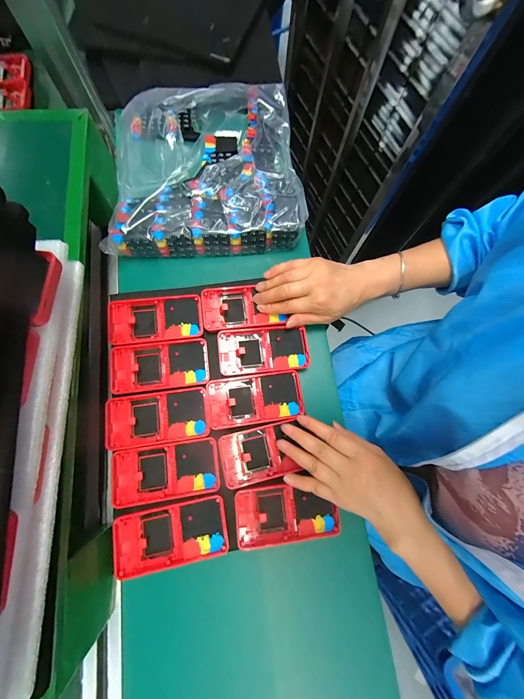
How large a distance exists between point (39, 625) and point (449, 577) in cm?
36.0

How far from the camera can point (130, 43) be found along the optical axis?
474 mm

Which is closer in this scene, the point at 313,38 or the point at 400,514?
the point at 400,514

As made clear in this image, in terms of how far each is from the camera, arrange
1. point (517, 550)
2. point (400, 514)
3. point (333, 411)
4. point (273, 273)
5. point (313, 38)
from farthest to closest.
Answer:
point (313, 38)
point (333, 411)
point (273, 273)
point (400, 514)
point (517, 550)

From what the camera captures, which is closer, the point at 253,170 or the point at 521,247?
the point at 521,247

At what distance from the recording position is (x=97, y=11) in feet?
1.62

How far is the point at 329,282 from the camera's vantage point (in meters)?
0.34

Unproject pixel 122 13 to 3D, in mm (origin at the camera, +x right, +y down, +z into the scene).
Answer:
(-253, -610, 479)

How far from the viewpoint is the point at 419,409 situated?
0.28 metres

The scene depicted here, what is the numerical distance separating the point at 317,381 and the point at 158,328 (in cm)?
24.7

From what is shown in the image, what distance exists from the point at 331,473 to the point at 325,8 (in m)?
0.84

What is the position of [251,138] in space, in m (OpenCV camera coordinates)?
(-0.018, -0.362, 0.453)

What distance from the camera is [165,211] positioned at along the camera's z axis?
1.260 ft

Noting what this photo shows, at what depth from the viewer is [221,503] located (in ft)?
1.02

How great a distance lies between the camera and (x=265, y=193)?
39.8 centimetres

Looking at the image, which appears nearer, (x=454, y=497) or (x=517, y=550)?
(x=517, y=550)

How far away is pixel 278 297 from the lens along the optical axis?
13.77 inches

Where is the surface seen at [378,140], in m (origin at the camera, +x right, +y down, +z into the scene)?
(0.227, -0.407, 0.514)

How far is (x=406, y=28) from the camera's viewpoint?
1.293ft

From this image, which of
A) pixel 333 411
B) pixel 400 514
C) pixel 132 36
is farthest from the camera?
pixel 132 36

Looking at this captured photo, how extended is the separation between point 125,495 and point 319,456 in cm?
23.2

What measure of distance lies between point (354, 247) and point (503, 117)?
31.5 cm

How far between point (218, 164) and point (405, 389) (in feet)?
1.46
